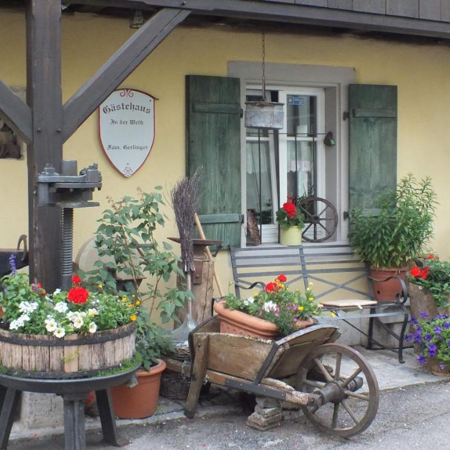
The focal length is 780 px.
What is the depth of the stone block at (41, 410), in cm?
471.9
